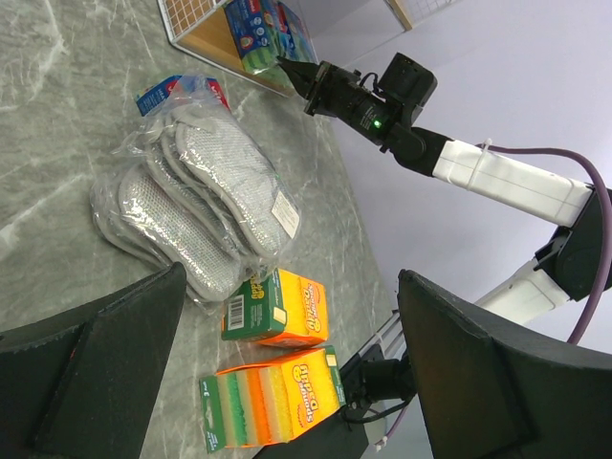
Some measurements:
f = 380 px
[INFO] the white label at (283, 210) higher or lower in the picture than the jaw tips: higher
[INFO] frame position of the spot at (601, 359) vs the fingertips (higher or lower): lower
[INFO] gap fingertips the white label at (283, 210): 216 mm
